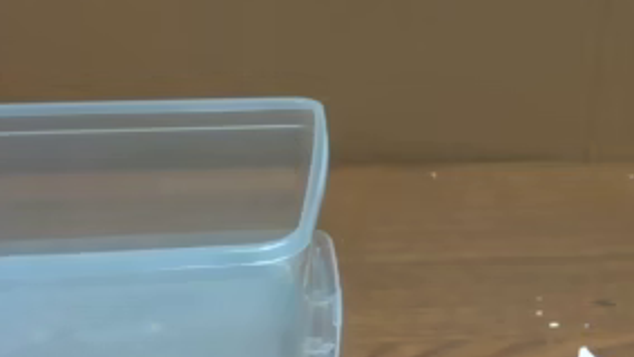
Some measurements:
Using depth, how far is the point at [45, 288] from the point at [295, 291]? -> 9.8 cm
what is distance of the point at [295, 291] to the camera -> 30.8 cm
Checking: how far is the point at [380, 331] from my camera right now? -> 40.6 cm
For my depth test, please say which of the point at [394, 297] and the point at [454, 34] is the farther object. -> The point at [454, 34]
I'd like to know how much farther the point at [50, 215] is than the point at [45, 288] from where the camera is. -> 19.4 cm
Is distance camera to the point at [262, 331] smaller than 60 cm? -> Yes
